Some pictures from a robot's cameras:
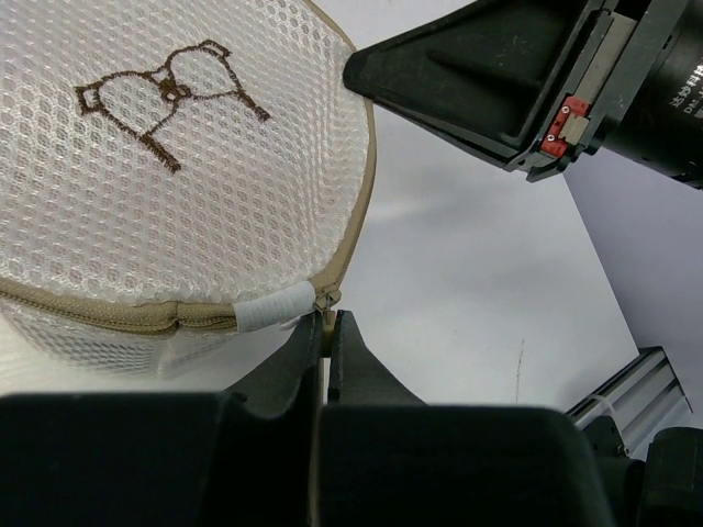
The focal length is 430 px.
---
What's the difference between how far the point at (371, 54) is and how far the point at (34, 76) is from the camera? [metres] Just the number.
0.058
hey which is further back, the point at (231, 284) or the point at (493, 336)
point at (493, 336)
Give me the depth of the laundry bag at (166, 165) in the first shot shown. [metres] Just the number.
0.128
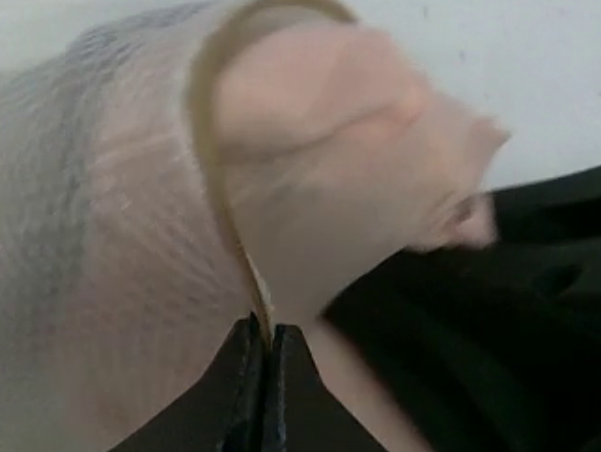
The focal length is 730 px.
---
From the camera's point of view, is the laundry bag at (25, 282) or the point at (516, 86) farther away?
point at (516, 86)
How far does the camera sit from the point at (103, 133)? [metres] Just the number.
0.145
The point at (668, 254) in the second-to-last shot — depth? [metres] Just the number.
0.546
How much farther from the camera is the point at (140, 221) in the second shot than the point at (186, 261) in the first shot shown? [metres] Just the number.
0.027
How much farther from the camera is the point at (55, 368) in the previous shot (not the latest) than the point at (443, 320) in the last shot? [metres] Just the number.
0.080
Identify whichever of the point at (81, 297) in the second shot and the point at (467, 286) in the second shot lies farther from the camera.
point at (81, 297) in the second shot
